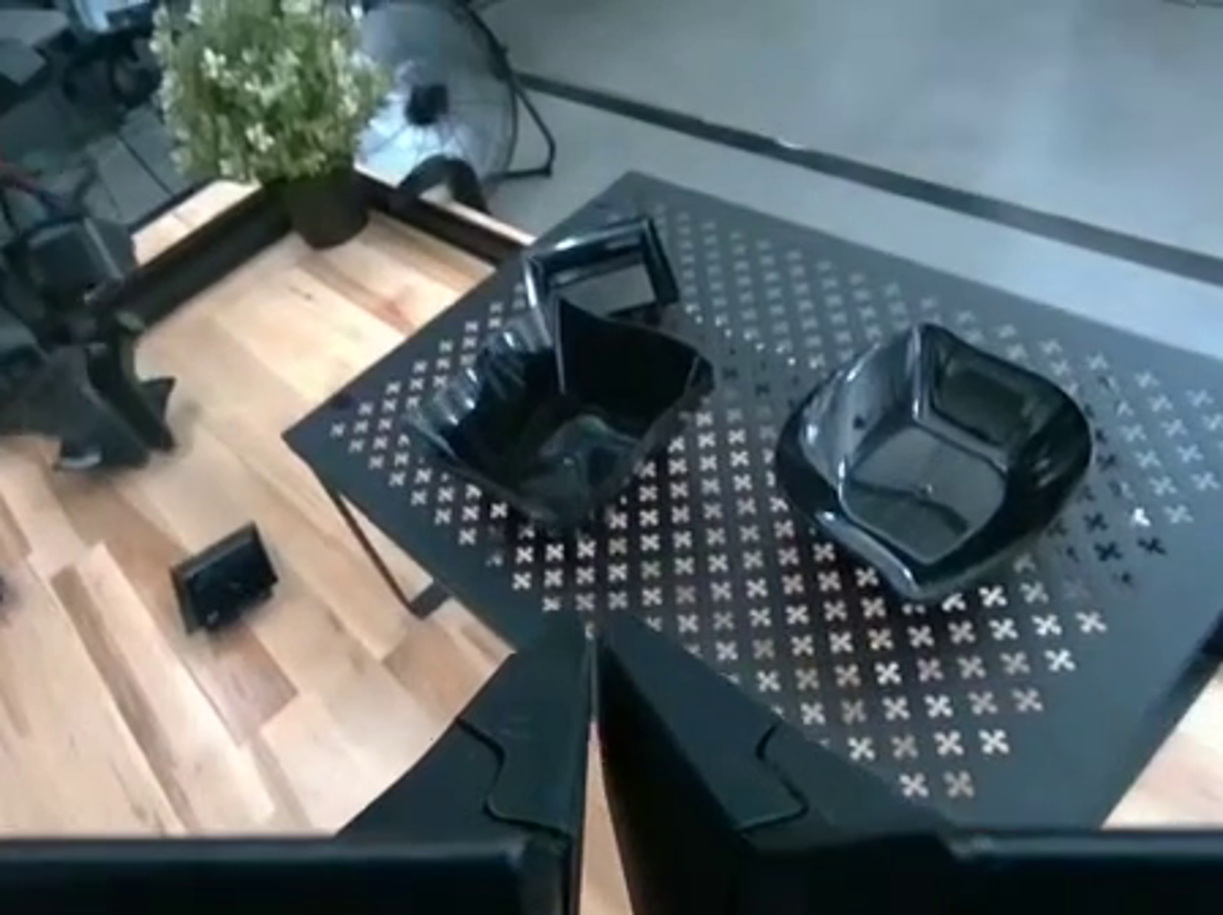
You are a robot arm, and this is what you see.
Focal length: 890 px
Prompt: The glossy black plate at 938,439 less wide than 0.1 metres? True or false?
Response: true

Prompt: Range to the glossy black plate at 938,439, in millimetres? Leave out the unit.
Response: 285

